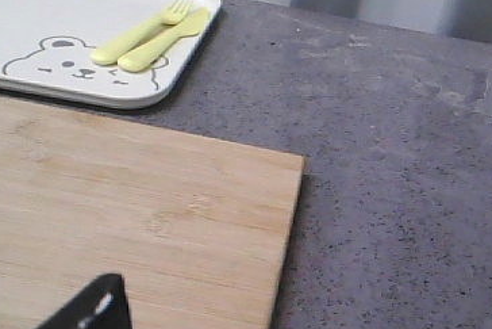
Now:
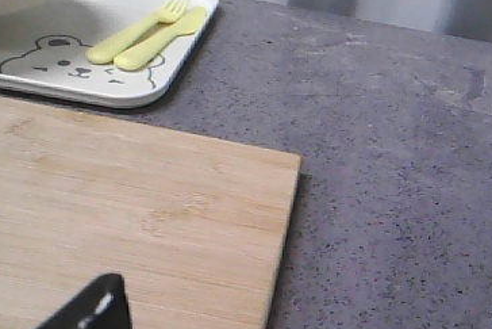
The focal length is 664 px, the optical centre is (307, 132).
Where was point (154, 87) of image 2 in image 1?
[158, 88]
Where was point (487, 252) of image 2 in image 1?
[489, 253]
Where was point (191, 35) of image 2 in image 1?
[194, 37]
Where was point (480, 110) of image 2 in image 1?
[482, 111]
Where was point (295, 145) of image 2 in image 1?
[298, 146]
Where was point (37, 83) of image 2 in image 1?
[41, 84]
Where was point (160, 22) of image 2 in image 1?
[163, 23]
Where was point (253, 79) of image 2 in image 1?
[256, 80]
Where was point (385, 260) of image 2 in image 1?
[388, 261]
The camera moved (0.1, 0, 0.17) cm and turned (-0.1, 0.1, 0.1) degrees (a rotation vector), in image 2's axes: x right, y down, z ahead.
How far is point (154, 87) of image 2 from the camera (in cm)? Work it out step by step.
In image 1: (158, 88)
Lens distortion: small
With the camera's turn undone = (158, 88) rotated by (0.1, -0.1, -0.1) degrees = (157, 87)
Shift in x = 157 - 154 = 3 px, too small to triangulate
Estimated depth ~ 52.1 cm
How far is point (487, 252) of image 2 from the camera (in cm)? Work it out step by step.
In image 1: (489, 253)
Lens distortion: small
With the camera's turn undone = (489, 253) rotated by (0.1, -0.1, -0.1) degrees = (488, 251)
Shift in x = 488 - 487 = 1 px, too small to triangulate
Estimated depth ~ 40.9 cm
